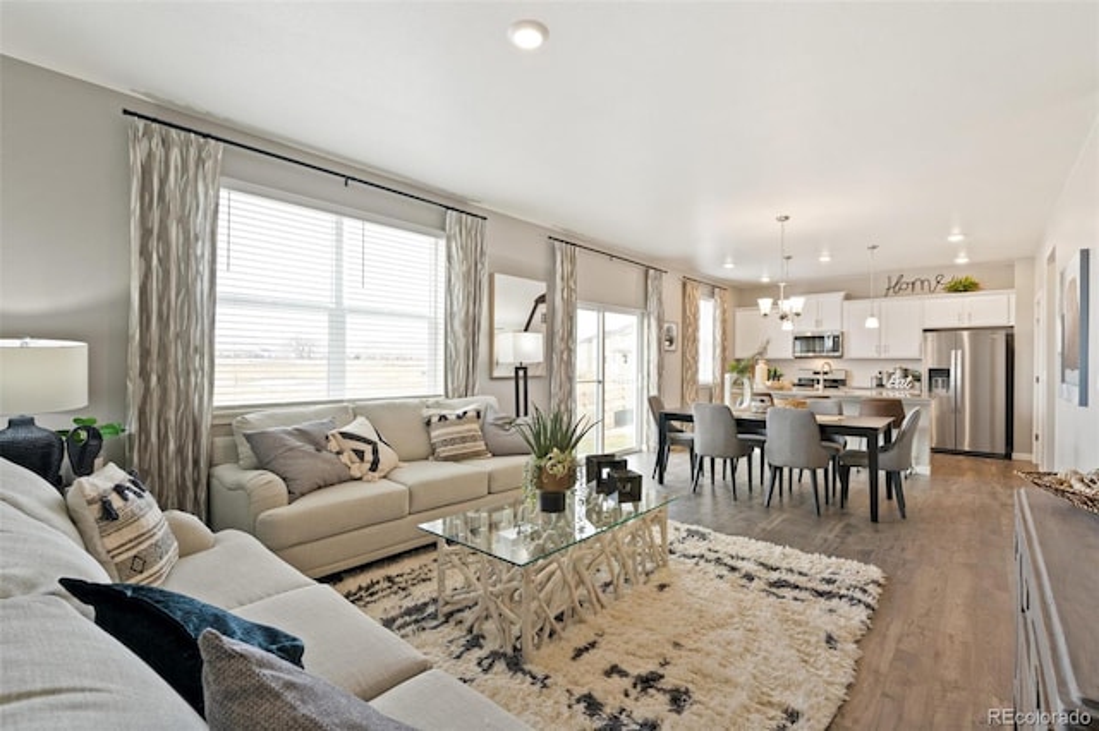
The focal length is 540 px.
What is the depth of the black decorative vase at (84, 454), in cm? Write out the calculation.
Endpoints: (83, 424), (83, 476)
Actual span ≈ 24.8 cm
Span in pixels = 476 − 424 = 52 px
Depth = focal length × actual span / span in pixels = 540 × 24.8 / 52 = 257.5 cm
